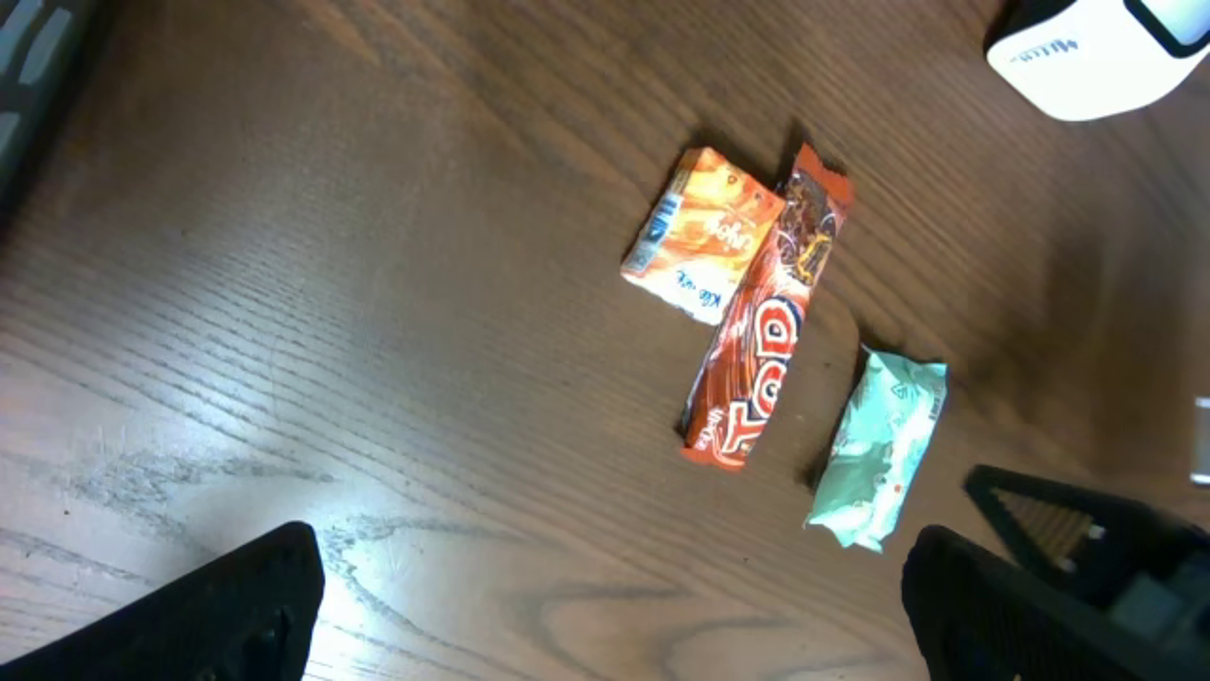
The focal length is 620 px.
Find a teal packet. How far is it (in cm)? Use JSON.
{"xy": [897, 400], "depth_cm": 37.4}
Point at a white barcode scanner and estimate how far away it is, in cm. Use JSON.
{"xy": [1093, 55], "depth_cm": 31.9}
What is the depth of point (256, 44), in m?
0.246
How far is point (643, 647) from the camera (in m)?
0.379
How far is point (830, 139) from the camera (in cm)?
33.7
